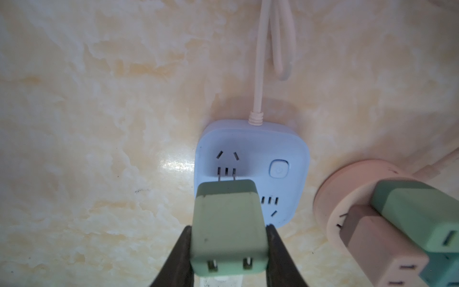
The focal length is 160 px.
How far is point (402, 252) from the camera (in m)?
0.11
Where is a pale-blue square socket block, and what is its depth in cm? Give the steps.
Position in the image: (286, 143)
Edge pixels: (196, 148), (304, 184)
Span in the image = sqrt((304 - 196)^2 + (184 - 148)^2) = 114 px
Actual span: about 9.9 cm
Depth = focal length * actual span / span in the image = 160 * 9.9 / 114 = 13.9 cm
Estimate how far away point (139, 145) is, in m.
0.16
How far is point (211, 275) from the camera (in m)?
0.08
